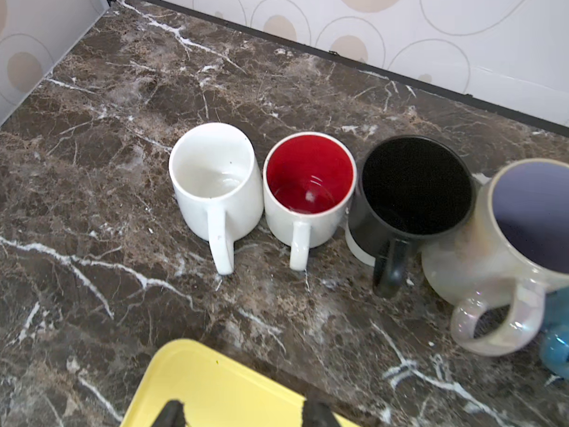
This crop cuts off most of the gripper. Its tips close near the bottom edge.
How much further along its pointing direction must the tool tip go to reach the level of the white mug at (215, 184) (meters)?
0.284 meters ahead.
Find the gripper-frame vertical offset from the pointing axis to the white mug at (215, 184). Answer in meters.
Go 0.027 meters down.
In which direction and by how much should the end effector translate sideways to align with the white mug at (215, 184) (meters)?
0.028 meters to the left.
